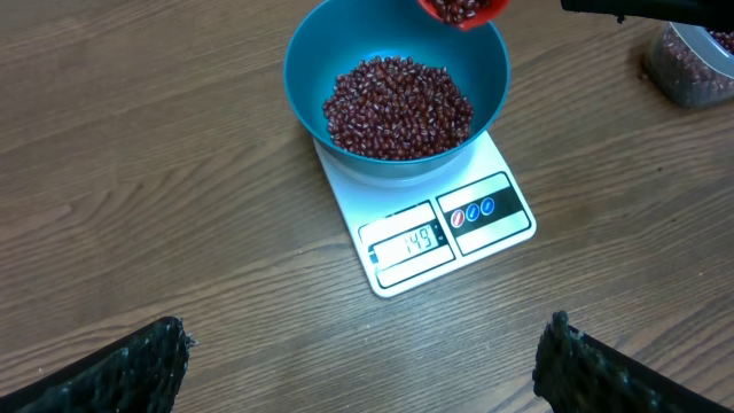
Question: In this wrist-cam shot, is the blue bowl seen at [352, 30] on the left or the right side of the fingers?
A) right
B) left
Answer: B)

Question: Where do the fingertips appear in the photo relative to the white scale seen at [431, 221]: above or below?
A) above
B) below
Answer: B)

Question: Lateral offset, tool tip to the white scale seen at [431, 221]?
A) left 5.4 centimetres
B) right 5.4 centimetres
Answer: B)

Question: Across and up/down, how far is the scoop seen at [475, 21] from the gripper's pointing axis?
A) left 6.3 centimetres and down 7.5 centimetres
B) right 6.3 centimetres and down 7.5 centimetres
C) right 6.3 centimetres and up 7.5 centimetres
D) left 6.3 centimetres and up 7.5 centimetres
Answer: C)

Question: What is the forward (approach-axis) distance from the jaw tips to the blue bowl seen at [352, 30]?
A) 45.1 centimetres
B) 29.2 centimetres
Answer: B)

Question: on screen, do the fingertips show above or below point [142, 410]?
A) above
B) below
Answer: A)

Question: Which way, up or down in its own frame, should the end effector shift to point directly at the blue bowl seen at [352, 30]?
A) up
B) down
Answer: A)

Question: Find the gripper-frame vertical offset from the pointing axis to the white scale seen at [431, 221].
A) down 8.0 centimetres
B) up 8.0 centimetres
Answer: A)

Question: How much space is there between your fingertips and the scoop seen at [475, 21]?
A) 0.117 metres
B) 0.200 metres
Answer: B)

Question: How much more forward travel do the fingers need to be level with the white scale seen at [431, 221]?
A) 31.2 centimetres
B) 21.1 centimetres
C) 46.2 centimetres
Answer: B)

